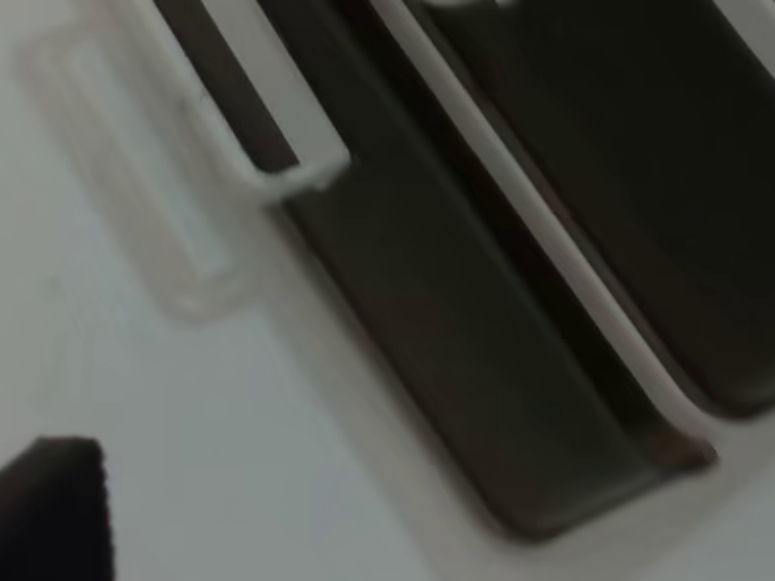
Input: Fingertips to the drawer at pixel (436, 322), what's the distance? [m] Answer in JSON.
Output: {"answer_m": 0.239}
